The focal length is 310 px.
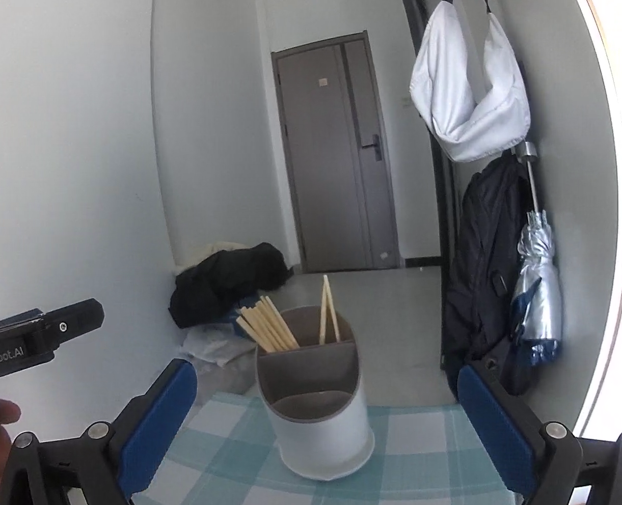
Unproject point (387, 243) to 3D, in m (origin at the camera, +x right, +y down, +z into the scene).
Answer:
(0.636, -0.077, 2.553)

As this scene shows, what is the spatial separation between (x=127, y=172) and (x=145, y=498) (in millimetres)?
1201

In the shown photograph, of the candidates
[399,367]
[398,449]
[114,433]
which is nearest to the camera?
[114,433]

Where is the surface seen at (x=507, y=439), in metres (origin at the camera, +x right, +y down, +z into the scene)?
(0.053, 0.050, 0.062)

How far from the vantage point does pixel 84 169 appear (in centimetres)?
90.8

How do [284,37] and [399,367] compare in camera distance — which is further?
[284,37]

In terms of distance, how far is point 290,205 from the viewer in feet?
8.840

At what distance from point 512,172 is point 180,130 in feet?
5.020

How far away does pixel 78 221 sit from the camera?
0.890 meters

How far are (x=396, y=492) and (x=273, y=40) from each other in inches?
122.08

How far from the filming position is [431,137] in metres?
0.894

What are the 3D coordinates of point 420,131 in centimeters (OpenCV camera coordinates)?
(84.3, -96.1, 223.1)

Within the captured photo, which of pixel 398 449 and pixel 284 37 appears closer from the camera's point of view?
pixel 398 449

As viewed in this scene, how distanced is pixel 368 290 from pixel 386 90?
62.49 inches

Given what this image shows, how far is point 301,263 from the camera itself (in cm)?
282.6

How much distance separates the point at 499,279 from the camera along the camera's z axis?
1.384 ft

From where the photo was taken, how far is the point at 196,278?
1.230 meters

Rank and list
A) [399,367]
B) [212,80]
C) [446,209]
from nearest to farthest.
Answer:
[446,209] → [399,367] → [212,80]

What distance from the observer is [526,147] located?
0.395 metres

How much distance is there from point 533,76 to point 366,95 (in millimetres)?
2198

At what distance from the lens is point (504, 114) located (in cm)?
35.4

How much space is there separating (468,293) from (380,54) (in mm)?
2426

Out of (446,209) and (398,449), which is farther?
(446,209)
